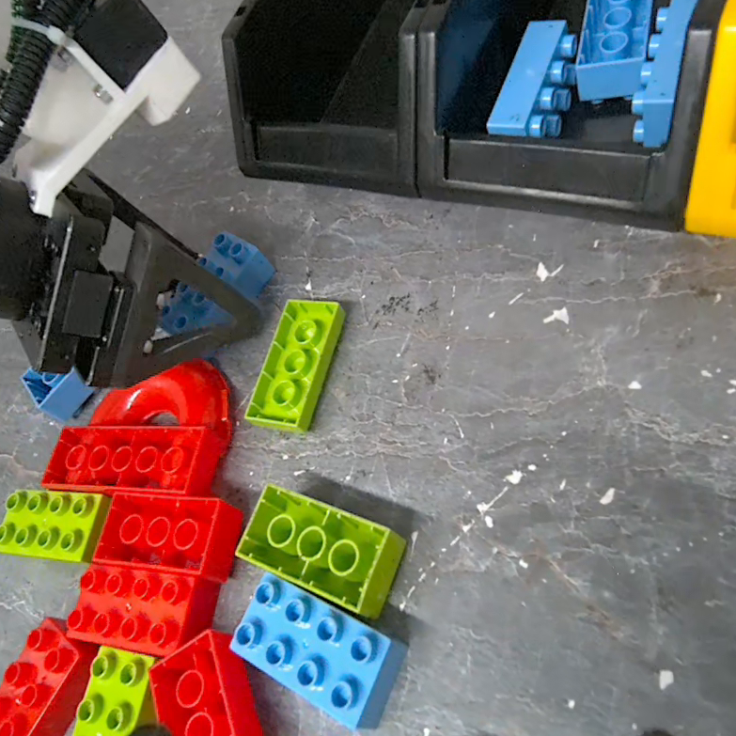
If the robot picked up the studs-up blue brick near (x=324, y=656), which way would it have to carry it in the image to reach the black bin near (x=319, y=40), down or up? up
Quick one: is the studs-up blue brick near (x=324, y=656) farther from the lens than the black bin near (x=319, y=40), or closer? closer
